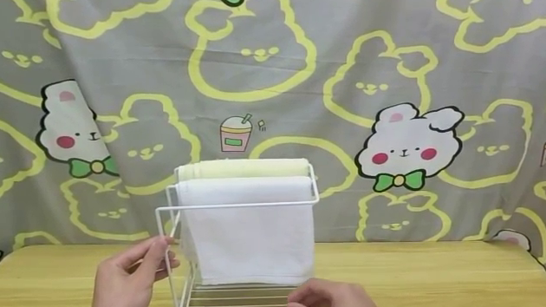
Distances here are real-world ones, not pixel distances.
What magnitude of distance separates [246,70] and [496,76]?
1.419ft

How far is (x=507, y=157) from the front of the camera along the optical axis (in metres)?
0.726

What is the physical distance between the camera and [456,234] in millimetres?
800

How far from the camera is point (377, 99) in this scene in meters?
0.701

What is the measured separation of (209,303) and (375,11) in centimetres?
58.8

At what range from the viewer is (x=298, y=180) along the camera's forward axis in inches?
20.52

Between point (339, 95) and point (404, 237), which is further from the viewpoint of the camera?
point (404, 237)

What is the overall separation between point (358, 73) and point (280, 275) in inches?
15.25

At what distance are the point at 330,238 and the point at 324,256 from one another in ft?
0.143

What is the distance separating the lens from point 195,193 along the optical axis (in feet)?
1.696

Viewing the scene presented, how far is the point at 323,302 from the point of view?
1.597 ft

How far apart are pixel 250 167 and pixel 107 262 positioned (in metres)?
0.214

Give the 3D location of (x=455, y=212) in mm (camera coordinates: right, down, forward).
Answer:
(366, 131, 781)

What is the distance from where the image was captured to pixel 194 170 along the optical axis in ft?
1.850

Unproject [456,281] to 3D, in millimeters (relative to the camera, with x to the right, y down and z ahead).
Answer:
(334, 257, 702)

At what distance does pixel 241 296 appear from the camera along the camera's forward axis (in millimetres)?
645

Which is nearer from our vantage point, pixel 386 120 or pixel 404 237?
pixel 386 120

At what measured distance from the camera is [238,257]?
554 mm

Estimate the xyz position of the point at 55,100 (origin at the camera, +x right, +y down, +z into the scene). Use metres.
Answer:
(-0.344, -0.093, 0.669)

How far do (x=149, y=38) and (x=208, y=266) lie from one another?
0.389 meters
